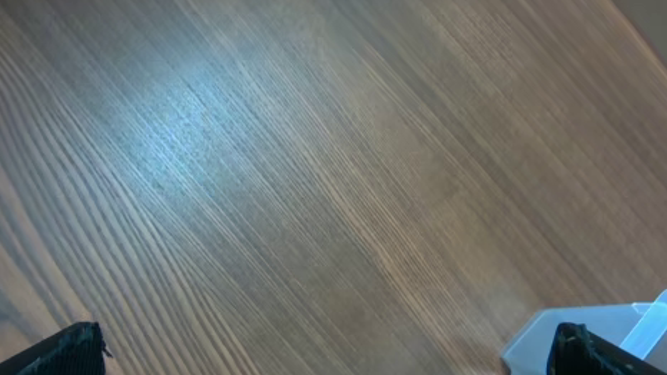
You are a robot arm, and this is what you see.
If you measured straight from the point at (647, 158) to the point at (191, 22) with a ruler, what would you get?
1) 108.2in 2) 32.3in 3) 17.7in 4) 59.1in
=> 3) 17.7in
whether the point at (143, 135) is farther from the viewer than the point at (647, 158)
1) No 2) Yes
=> 1) No
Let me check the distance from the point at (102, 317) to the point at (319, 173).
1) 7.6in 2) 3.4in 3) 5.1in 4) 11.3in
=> 1) 7.6in
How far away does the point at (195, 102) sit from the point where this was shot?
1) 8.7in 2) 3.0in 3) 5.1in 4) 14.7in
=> 4) 14.7in
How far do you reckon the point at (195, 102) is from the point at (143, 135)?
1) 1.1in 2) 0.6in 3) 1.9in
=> 3) 1.9in
